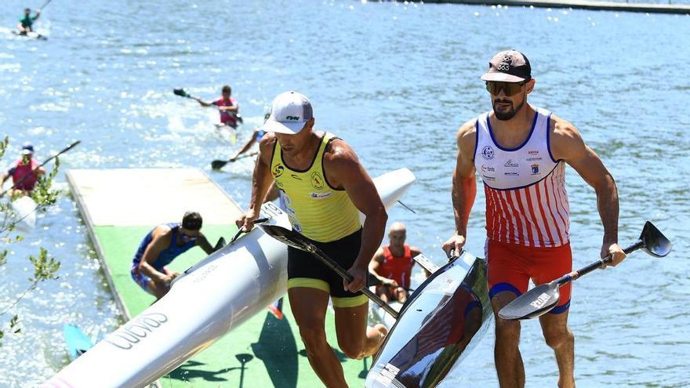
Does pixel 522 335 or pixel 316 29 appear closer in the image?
pixel 522 335

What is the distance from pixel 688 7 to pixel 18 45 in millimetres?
30811

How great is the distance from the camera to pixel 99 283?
38.6 ft

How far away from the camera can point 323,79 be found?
28.6 m

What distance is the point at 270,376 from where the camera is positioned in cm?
823

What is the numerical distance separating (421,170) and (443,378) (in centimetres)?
1266

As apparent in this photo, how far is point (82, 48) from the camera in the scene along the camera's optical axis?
33.2 metres

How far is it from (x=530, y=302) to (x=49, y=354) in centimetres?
578

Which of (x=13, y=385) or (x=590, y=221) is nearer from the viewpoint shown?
(x=13, y=385)

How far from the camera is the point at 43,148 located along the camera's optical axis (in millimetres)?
19547

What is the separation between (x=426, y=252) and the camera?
13.6 metres

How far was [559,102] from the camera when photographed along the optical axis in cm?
2581

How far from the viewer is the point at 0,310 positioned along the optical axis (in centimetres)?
1097

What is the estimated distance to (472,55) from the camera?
3466cm

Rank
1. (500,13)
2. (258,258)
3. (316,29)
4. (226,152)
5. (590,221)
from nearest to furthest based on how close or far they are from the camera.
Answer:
(258,258) < (590,221) < (226,152) < (316,29) < (500,13)

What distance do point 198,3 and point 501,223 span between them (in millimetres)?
44366

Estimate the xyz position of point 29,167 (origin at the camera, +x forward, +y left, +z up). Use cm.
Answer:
(1376, 426, 36)

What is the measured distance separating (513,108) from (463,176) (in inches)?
26.3

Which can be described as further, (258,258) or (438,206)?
(438,206)

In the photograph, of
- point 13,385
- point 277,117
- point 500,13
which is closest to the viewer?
point 277,117

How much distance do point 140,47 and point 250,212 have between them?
2810cm

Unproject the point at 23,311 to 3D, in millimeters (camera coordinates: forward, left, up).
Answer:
(10883, 3436, -1256)

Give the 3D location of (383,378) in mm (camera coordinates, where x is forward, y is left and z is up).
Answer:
(5754, -219, -1040)
